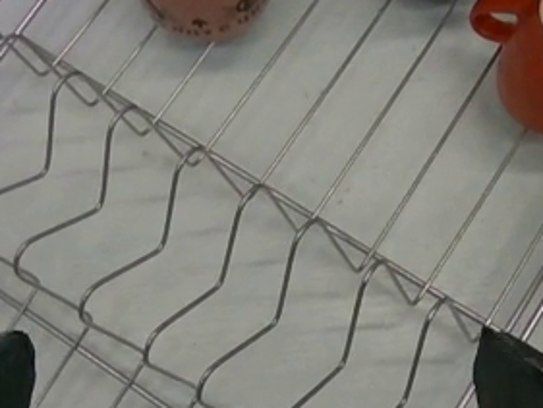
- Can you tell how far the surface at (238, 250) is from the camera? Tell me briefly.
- The depth of the surface at (238, 250) is 14.5 in.
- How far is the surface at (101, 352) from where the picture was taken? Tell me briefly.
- The z-distance from the camera to the surface at (101, 352) is 14.1 in.
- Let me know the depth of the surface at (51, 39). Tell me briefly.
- Measured from the camera, the surface at (51, 39) is 16.1 in away.
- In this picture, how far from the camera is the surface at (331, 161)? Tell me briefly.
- The surface at (331, 161) appears at a camera distance of 14.8 in.
